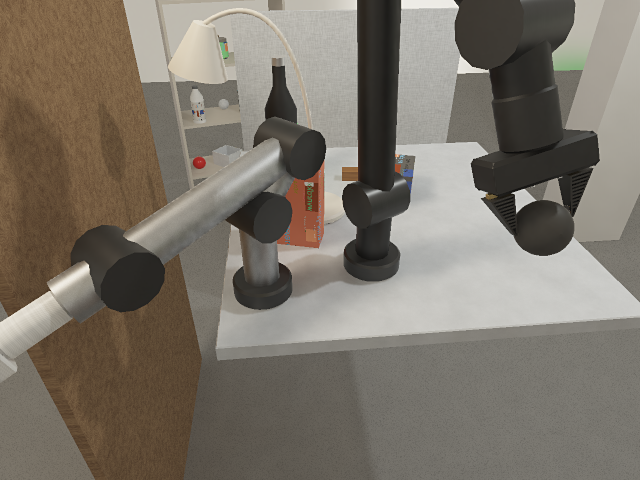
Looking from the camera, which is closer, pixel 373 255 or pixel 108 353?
pixel 373 255

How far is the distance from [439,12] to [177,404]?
1464 mm

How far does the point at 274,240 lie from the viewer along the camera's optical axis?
70.3 centimetres

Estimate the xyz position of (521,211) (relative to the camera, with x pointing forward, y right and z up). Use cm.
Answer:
(53.4, 23.9, 3.4)

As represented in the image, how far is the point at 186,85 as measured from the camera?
5.104 metres

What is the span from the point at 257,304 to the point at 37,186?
372mm

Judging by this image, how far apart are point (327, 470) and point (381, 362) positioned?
48.7cm

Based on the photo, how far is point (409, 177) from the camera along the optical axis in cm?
100.9

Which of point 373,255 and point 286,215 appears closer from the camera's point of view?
point 286,215

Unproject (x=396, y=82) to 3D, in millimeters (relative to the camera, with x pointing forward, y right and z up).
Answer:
(667, 113, 233)

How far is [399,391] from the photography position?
167.1 cm

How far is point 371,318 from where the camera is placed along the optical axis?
74.3 cm

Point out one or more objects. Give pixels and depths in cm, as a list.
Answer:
- ball (544, 228): 50.6 cm

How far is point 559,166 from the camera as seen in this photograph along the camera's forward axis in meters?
0.490

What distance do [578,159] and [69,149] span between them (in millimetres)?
763

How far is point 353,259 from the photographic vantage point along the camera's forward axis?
2.691 feet

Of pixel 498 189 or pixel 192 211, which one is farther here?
pixel 192 211

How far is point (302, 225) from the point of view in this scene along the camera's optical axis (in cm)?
88.6
